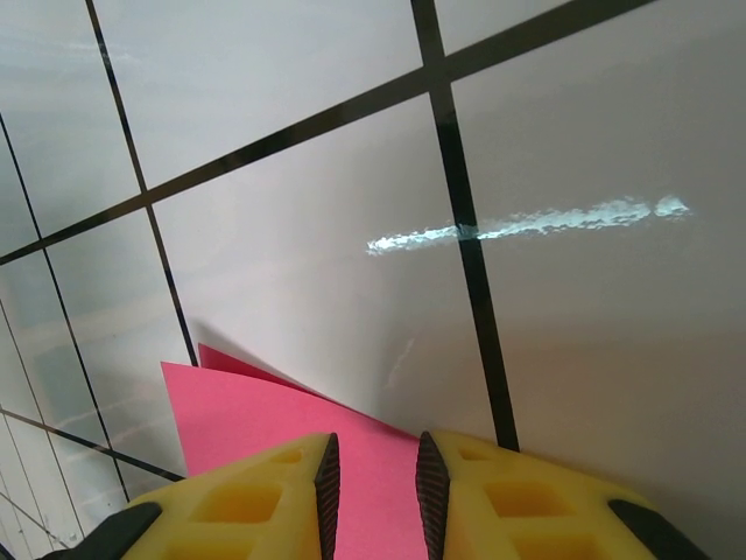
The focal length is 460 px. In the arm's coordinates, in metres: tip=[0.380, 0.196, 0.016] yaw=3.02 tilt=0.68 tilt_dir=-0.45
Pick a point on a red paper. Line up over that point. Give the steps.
Red paper: pixel (234, 417)
Going straight down, the gripper lands at: (398, 442)
Error right in the image ≈ -0.058 m
Error up in the image ≈ -0.013 m (as if seen from straight overhead; perspective puts the point's pixel above the landing spot)
Image right, in the arm's axes = (cos(yaw), sin(yaw)) = (cos(3.02), sin(3.02)) = (-0.993, 0.121)
Image up, in the arm's axes = (-sin(yaw), cos(yaw)) = (-0.121, -0.993)
Move = error right × image right + error up × image up = -0.058 × (-0.993, 0.121) + (-0.013) × (-0.121, -0.993) = (0.059, 0.006) m
Target = tip + move = (0.380, 0.196) + (0.059, 0.006) = (0.439, 0.202) m
Length of the move = √(0.059² + 0.006²) = 0.059 m
Lined up already (within 0.02 m)? 0.059 ≥ 0.02, so no
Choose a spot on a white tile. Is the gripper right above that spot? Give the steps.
White tile: pixel (602, 133)
Going straight down, the gripper lands at: (398, 442)
Error right in the image ≈ 0.034 m
Error up in the image ≈ 0.061 m
Image right, in the arm's axes = (cos(yaw), sin(yaw)) = (cos(3.02), sin(3.02)) = (-0.993, 0.121)
Image up, in the arm's axes = (-sin(yaw), cos(yaw)) = (-0.121, -0.993)
Move = error right × image right + error up × image up = 0.034 × (-0.993, 0.121) + 0.061 × (-0.121, -0.993) = (-0.041, -0.056) m
Target = tip + move = (0.380, 0.196) + (-0.041, -0.056) = (0.339, 0.140) m
Length of the move = √((-0.041)² + (-0.056)²) = 0.069 m
Lined up (within 0.02 m)? 0.069 ≥ 0.02, so no
